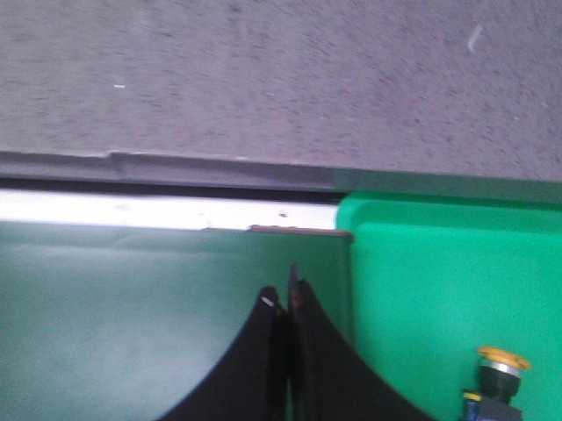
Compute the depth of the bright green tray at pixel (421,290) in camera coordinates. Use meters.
0.386

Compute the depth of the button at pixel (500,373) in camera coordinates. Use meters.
0.330

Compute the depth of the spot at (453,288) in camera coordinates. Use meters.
0.389

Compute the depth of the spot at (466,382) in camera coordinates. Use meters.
0.359

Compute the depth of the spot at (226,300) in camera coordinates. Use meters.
0.301

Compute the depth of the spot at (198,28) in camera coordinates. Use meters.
0.368

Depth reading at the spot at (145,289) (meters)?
0.299

